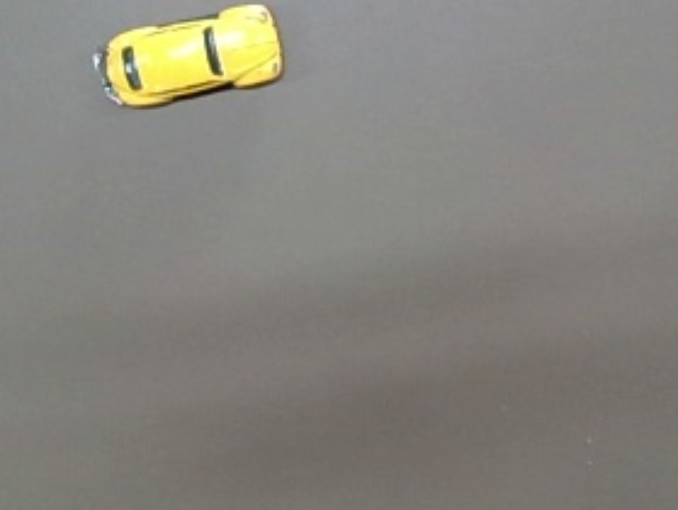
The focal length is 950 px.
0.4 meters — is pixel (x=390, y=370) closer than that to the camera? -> No.
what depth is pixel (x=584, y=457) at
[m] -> Approximately 0.635 meters.
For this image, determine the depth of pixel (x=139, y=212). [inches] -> Somewhere near 23.6 inches.
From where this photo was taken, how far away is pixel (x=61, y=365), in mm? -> The depth is 623 millimeters.
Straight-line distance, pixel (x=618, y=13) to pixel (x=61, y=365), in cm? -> Around 42.0 centimeters, point to point.
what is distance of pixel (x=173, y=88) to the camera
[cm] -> 55.9 centimeters or so.
